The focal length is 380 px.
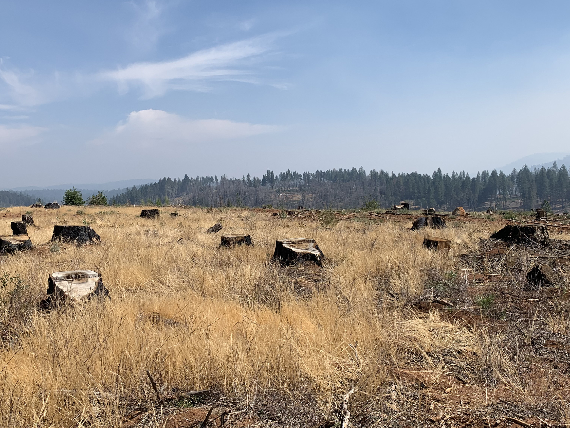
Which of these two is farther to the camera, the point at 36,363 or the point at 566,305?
the point at 566,305

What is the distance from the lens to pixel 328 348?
9.46 ft

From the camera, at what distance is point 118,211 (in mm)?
20993

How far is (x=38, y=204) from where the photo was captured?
26524mm

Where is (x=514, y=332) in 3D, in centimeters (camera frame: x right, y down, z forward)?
(205, 106, 333)

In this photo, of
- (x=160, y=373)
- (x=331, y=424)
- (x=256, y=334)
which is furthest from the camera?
(x=256, y=334)

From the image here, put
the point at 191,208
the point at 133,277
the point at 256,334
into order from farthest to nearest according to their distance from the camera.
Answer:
the point at 191,208, the point at 133,277, the point at 256,334

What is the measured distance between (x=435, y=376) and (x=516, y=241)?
616 centimetres

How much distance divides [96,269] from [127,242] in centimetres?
322

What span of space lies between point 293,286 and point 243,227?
8039mm

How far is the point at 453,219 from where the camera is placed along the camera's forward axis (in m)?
15.8

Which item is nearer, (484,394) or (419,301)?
(484,394)

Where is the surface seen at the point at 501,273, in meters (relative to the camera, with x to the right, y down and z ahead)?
(3.37, 0.93, 5.82)

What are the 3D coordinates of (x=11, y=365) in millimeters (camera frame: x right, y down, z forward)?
(-1816, 1007, 2546)

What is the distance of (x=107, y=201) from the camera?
32364 mm

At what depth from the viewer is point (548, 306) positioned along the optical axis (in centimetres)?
411

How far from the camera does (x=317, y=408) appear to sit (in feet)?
7.27

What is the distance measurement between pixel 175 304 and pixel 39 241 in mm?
6943

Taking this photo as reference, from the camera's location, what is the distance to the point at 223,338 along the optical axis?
2.86 meters

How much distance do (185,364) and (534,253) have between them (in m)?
6.63

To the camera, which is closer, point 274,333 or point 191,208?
point 274,333

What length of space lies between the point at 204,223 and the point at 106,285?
971cm

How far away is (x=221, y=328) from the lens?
3.28 metres
